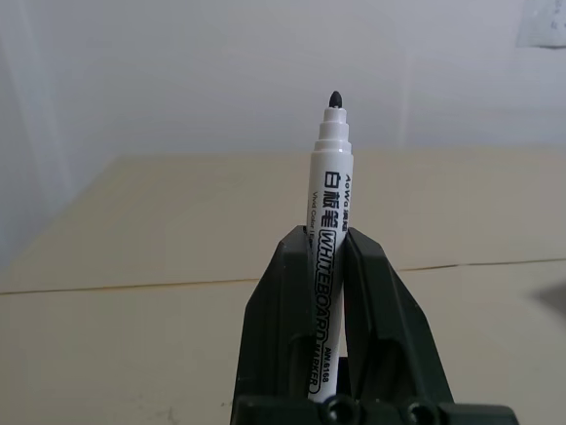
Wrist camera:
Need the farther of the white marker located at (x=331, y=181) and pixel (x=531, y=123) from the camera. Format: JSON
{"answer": "pixel (x=531, y=123)"}
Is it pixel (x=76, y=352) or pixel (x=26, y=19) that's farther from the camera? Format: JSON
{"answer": "pixel (x=26, y=19)"}
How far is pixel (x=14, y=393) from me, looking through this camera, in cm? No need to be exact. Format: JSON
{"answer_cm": 31}
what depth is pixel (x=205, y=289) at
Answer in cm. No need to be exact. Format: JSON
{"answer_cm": 42}
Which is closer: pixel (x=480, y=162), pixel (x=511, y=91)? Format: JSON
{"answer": "pixel (x=480, y=162)"}
